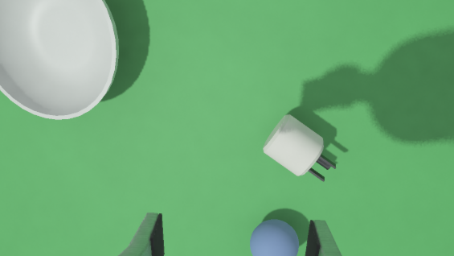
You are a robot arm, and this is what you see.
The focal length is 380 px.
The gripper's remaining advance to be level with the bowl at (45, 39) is 179 millimeters.
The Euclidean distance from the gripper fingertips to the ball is 135 millimeters.
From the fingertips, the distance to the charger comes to 114 millimeters.
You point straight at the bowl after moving 157 millimeters left and 54 millimeters up.
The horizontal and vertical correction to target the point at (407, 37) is 111 millimeters right and 63 millimeters up.
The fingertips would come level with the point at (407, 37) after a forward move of 136 millimeters.
